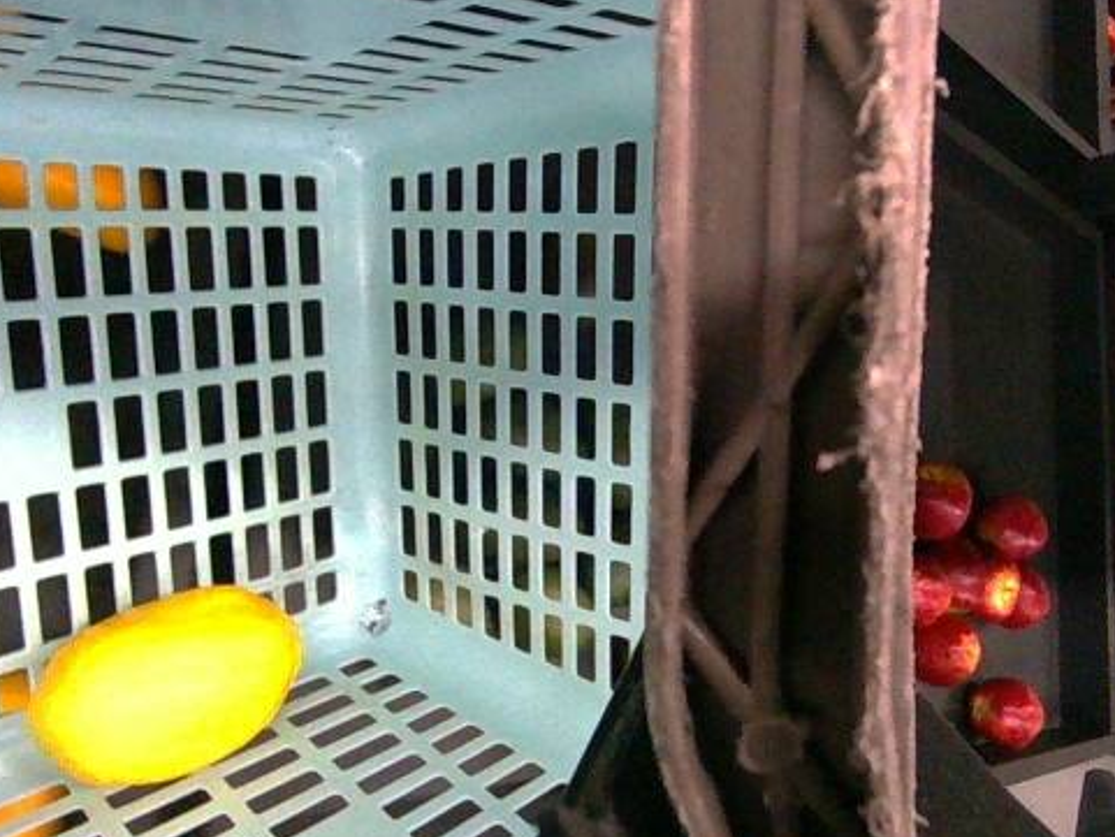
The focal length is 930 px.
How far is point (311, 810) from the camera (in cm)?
28.6
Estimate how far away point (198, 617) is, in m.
0.299
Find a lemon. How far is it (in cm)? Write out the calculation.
Location: (168, 687)
Edge pixels: (130, 610), (207, 765)
Span in pixels = sqrt((207 - 130)^2 + (765 - 610)^2) = 173 px
True span ≈ 5.6 cm
Depth = focal length * true span / span in pixels = 930 * 5.6 / 173 = 30.1 cm
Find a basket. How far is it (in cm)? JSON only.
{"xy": [492, 409], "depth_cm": 32.7}
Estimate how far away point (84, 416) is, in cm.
29.7
